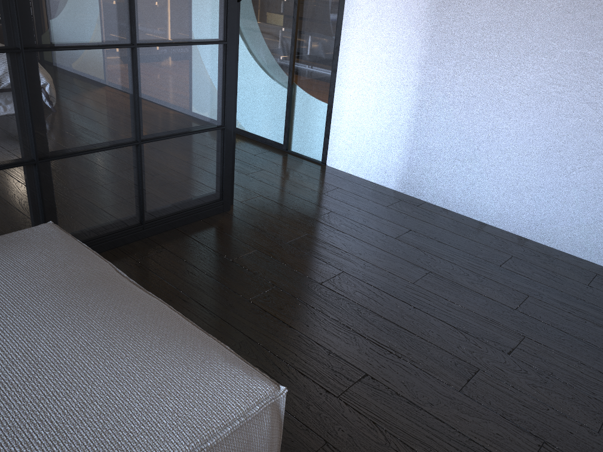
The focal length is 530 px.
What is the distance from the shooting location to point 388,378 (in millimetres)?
1661

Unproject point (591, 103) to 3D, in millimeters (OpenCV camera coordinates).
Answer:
(1282, -541, 2347)

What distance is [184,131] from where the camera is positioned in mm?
2319

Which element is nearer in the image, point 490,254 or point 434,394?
point 434,394

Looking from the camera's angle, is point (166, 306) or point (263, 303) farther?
point (263, 303)

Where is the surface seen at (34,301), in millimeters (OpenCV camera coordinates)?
(-602, 172, 1195)

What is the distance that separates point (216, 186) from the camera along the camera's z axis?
102 inches

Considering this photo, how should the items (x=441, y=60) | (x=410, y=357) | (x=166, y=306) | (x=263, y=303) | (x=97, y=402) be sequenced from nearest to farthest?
(x=97, y=402), (x=166, y=306), (x=410, y=357), (x=263, y=303), (x=441, y=60)

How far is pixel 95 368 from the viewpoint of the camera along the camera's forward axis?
1033 millimetres

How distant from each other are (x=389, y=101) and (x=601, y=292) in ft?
4.83

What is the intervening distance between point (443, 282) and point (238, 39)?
141 centimetres

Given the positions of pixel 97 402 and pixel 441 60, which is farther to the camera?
pixel 441 60

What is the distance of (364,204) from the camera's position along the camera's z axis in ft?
9.57

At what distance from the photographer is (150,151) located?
7.30 ft

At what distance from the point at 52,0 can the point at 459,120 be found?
195 cm

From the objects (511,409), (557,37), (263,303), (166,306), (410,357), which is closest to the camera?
(166,306)

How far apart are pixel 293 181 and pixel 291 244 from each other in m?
0.81

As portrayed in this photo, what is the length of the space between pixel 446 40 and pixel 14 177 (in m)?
2.09

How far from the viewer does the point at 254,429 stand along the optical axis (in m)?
1.05

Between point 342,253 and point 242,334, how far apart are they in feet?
2.44

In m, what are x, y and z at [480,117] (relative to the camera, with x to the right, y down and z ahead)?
(0.91, -0.55, 2.70)

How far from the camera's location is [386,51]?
9.68 feet

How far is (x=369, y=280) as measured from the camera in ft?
7.18
